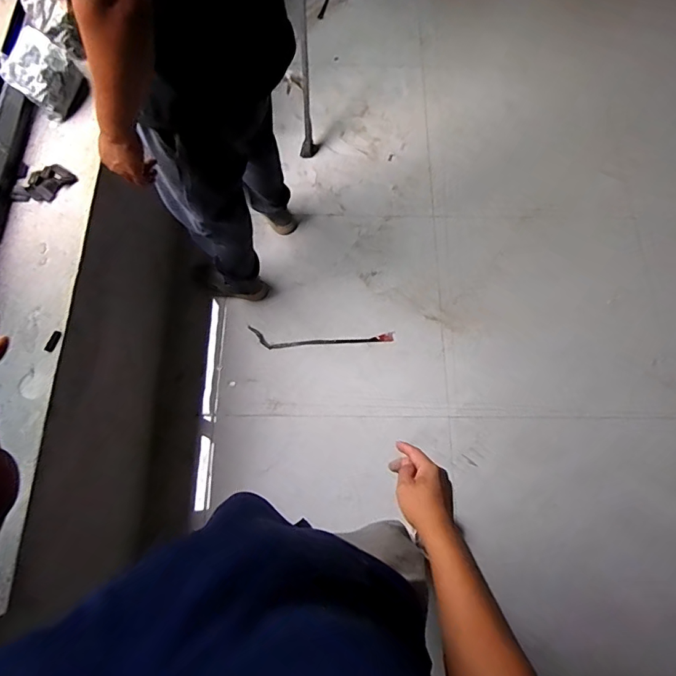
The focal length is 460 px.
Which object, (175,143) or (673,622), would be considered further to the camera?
(673,622)

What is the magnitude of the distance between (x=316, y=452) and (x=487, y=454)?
58.1cm

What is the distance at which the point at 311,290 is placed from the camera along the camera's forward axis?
1.73m

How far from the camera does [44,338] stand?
1.03 meters

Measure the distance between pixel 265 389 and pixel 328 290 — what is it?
431 mm

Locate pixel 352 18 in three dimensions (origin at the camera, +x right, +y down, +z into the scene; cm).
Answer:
(6.8, -151.4, 218.1)

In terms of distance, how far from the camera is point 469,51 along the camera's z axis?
85.81 inches

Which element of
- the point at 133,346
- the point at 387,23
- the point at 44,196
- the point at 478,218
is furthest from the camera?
the point at 387,23

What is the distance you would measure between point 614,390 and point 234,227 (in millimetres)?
1432

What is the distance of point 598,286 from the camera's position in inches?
66.76

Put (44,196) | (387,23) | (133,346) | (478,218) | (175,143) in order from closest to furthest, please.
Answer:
(175,143), (44,196), (133,346), (478,218), (387,23)

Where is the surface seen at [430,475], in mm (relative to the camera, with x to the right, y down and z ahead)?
(126, 189, 633)

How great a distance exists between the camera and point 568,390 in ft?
5.49

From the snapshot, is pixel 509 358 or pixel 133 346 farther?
pixel 509 358

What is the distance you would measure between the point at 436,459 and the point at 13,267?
1331mm

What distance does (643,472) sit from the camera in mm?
1627

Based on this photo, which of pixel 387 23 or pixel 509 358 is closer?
pixel 509 358

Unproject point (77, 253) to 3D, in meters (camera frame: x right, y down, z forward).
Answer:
(-0.620, -0.201, 1.097)

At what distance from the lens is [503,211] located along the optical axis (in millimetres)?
1813

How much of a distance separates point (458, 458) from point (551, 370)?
498 millimetres

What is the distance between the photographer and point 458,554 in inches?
21.87

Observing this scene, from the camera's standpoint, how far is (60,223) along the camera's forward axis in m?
1.13

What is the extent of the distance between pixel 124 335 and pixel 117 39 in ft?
2.77
